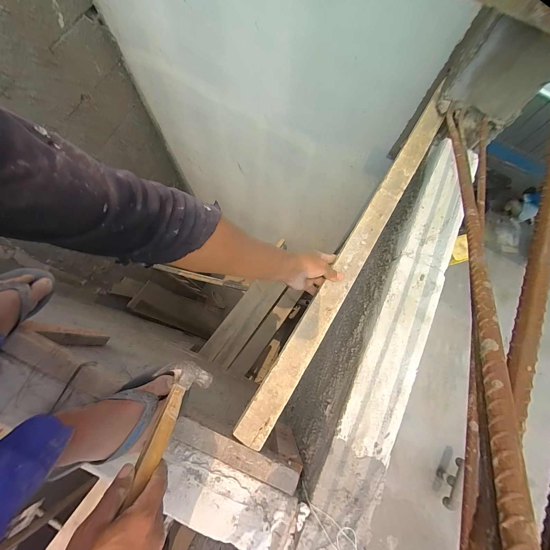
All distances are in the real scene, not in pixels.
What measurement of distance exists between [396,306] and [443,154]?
1.396ft

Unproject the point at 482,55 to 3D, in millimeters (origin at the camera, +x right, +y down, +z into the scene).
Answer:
(448, -473, 541)

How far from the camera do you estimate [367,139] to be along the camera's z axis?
1005mm

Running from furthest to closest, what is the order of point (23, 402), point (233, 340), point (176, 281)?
point (176, 281)
point (233, 340)
point (23, 402)

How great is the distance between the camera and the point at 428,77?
76.7 centimetres

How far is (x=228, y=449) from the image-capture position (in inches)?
16.82

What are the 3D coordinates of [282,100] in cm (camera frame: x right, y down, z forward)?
(3.1, -75.1, 107.9)

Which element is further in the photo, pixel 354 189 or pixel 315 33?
pixel 354 189

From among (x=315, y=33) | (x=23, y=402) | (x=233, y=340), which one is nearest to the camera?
(x=23, y=402)

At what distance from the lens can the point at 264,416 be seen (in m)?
0.446

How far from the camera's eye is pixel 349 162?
108.4 cm

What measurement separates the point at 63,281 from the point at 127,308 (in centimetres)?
61.9

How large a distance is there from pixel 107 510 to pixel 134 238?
286 millimetres

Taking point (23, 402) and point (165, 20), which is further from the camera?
point (165, 20)

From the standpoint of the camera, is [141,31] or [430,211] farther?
[141,31]

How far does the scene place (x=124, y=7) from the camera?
3.057 feet

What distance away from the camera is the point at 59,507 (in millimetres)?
1413

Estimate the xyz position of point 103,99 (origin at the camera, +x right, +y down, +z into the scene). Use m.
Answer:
(-0.802, -0.821, 1.169)

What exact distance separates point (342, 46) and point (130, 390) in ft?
3.278

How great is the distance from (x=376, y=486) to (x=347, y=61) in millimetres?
1076

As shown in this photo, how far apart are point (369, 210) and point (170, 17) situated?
103.3cm

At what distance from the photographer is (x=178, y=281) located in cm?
235.6

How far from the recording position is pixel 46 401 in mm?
425
